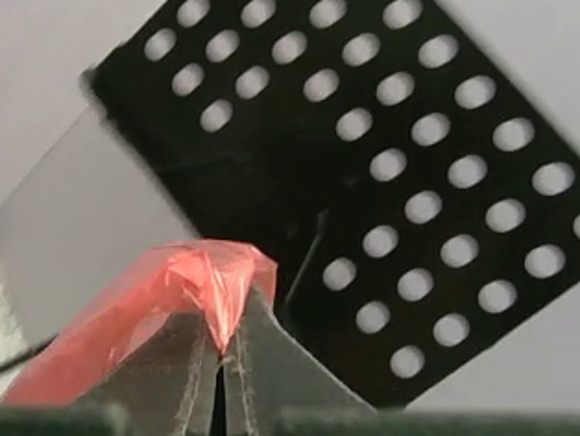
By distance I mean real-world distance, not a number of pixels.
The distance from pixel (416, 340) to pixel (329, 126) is 183 millimeters.
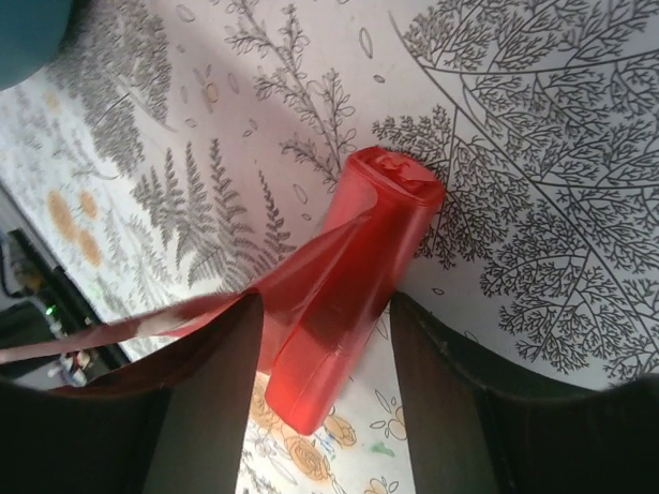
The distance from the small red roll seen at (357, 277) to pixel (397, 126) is 49 millimeters.
